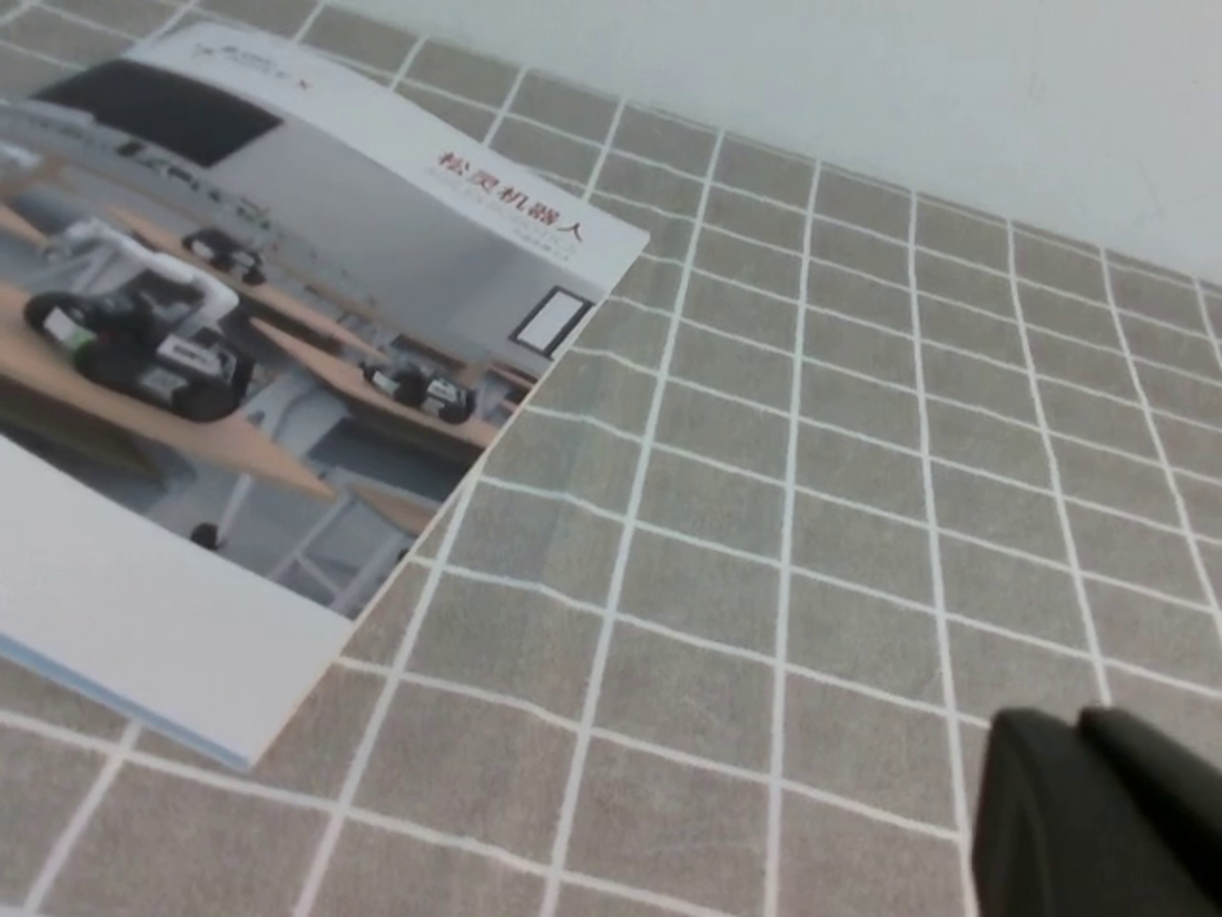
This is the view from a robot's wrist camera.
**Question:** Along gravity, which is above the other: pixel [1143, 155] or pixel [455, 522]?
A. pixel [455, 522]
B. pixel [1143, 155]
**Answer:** B.

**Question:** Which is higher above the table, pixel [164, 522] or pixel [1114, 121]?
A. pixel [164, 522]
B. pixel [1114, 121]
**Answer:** B.

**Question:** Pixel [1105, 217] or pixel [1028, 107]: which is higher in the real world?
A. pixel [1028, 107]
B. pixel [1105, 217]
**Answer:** A.

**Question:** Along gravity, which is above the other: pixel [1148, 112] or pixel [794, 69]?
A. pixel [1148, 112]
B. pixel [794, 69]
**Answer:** A.

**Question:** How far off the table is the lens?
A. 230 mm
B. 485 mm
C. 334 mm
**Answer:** A.

